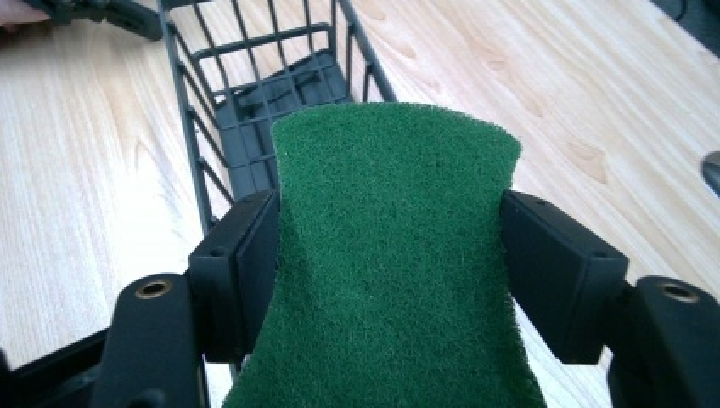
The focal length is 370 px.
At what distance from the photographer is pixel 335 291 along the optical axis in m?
0.086

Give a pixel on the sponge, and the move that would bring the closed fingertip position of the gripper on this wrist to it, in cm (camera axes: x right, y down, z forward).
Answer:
[394, 262], offset (0.0, 0.7, -2.4)

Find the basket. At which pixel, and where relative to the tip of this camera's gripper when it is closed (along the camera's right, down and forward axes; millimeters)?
(255, 102), offset (-80, -75, 139)

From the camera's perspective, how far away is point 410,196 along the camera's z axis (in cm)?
9.3

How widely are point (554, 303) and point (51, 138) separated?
0.331m

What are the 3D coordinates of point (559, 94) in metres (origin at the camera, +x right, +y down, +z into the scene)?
(0.162, -0.088, 0.296)

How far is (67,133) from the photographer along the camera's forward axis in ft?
0.876

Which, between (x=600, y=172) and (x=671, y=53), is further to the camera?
(x=671, y=53)

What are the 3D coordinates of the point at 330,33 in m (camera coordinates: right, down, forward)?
(-0.019, -0.110, 0.237)

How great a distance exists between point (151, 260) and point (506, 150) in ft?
0.727

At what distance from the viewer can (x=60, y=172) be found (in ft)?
0.837

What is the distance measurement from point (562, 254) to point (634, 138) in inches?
10.88

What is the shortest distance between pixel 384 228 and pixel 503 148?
0.137ft

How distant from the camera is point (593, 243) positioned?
0.071 meters

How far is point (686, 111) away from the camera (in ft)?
0.963

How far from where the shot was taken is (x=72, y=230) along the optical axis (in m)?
0.239

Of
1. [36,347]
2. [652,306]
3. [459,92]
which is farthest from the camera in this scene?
[459,92]

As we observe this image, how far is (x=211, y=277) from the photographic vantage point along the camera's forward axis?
0.067m

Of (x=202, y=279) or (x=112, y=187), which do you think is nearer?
(x=202, y=279)
